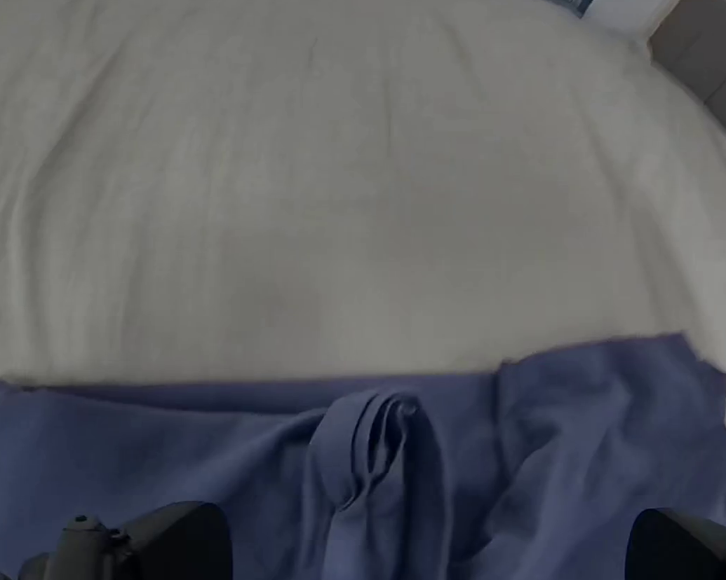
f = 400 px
far object point (153, 314) vs point (717, 80) = point (717, 80)
estimated depth of point (492, 518) = 16.0 centimeters
distant one of point (496, 112), point (421, 145) = point (496, 112)
point (597, 335) z distance from camera = 23.5 centimeters
point (212, 209) depth from viewpoint = 20.6 centimeters
